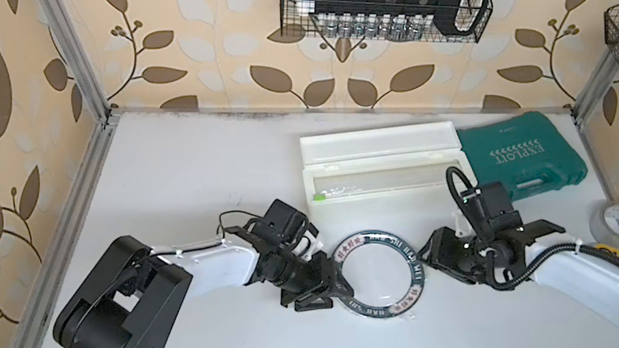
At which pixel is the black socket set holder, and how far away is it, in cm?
(458, 1), 85.5 cm
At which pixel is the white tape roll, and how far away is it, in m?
(615, 225), 1.025 m
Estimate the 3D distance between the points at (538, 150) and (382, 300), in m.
0.487
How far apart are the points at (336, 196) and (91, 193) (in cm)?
54.8
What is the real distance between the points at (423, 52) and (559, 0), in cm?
28.9
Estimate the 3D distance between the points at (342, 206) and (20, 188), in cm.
61.6
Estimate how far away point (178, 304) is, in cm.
50.8
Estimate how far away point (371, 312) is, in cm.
89.4
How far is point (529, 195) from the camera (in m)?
1.049
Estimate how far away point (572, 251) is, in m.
0.598
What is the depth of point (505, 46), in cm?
112.4
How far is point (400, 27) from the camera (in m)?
0.889
